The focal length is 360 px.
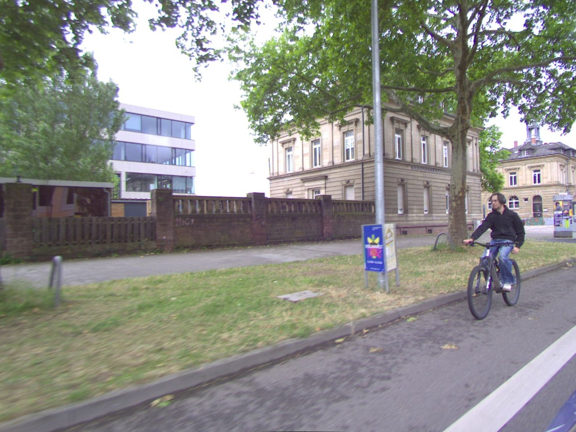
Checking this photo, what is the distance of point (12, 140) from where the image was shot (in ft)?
64.8

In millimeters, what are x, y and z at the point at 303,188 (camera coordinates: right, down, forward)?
(1332, -2268, 30193)

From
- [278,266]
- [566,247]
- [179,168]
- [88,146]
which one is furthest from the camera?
[179,168]

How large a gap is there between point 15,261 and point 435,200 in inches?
1038

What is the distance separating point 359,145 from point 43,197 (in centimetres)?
1894

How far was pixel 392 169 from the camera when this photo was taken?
24898 mm

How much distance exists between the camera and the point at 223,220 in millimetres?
16756

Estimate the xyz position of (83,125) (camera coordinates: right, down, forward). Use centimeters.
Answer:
(-1334, -567, 2390)

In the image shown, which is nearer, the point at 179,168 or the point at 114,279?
the point at 114,279

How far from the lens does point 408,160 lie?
25718mm

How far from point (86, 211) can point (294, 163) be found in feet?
63.4

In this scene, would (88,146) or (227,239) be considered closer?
(227,239)

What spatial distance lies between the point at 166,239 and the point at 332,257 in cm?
705

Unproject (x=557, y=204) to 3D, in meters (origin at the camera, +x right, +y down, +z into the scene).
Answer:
(18.39, -0.76, 23.64)

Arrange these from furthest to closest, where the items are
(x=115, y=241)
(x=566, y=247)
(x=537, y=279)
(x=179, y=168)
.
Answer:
(x=179, y=168), (x=566, y=247), (x=115, y=241), (x=537, y=279)

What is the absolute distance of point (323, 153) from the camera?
28.4 meters

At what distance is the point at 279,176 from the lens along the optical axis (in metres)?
32.5

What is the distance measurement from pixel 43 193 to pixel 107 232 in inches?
105

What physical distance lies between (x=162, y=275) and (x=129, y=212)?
16.1m

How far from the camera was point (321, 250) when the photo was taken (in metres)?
15.3

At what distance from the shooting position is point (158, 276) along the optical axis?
8.92 metres

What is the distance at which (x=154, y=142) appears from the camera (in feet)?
160

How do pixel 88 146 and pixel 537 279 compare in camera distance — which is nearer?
pixel 537 279
